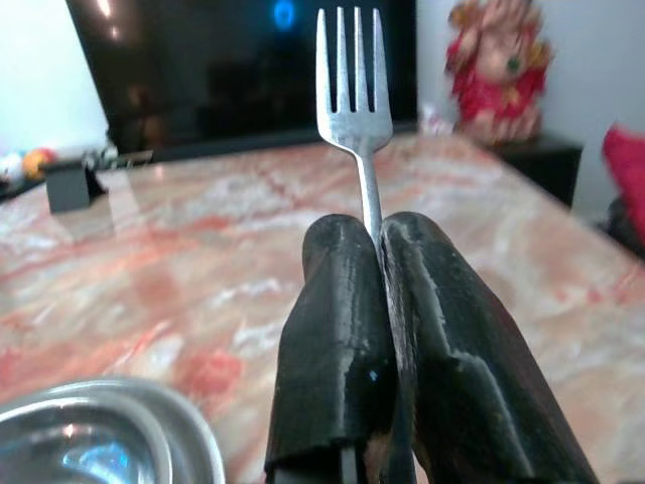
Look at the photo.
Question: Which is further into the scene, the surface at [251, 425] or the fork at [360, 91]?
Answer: The surface at [251, 425].

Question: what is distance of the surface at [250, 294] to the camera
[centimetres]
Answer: Approx. 36.2 cm.

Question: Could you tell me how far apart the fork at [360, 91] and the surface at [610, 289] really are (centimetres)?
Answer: Approx. 28.9 cm.

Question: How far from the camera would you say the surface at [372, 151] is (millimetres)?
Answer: Approx. 118 mm.

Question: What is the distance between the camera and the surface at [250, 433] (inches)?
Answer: Approx. 9.0 in.

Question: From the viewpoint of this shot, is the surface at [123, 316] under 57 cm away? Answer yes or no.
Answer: Yes.

